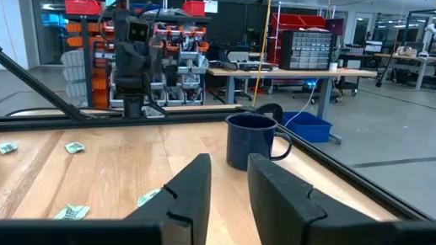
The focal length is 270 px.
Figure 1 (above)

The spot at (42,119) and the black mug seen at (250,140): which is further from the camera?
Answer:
The spot at (42,119).
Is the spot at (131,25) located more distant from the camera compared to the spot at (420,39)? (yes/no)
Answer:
No.
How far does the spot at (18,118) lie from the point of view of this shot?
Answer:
68.8 cm.
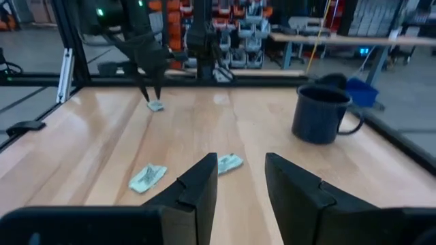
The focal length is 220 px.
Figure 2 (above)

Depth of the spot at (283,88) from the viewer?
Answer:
69.4 cm.
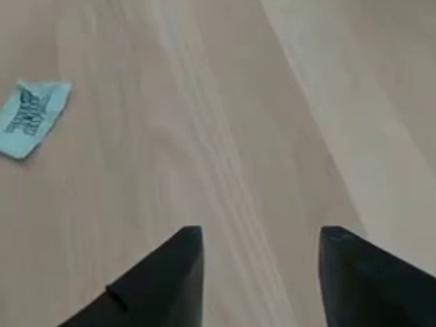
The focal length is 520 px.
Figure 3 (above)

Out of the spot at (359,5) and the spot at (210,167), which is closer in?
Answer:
The spot at (210,167).
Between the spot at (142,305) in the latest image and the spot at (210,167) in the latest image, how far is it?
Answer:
21.0 cm.
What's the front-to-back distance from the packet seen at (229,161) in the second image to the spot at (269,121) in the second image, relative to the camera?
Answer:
13.6 cm.
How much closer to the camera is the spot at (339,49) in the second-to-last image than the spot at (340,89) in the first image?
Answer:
92.5 cm.
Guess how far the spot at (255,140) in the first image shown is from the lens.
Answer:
50.3 cm.
